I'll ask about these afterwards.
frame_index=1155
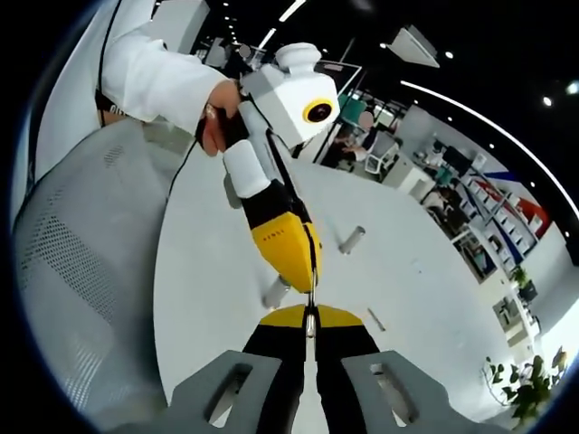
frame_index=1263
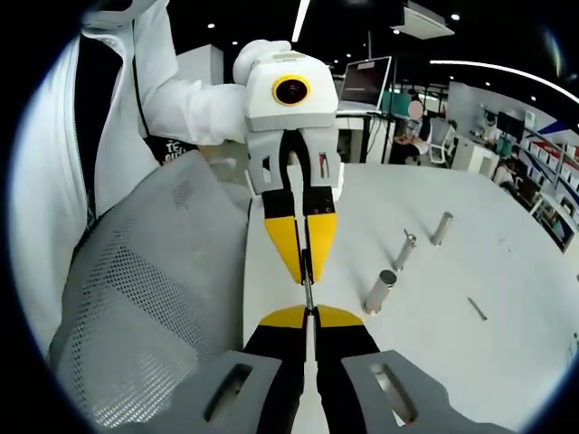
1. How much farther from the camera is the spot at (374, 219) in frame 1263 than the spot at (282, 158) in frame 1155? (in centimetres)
20.1 cm
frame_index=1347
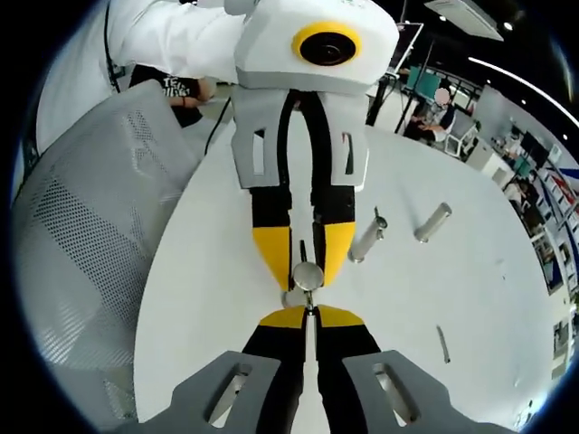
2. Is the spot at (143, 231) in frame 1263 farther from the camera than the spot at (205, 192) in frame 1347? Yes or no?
no
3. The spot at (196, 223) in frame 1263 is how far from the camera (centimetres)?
around 23.9 cm
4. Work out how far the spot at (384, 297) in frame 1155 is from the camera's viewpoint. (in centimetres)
around 32.7 cm
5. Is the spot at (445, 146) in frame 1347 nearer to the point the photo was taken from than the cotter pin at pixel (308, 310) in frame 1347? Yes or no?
no
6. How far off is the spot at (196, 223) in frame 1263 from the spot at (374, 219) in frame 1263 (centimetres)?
around 31.1 cm
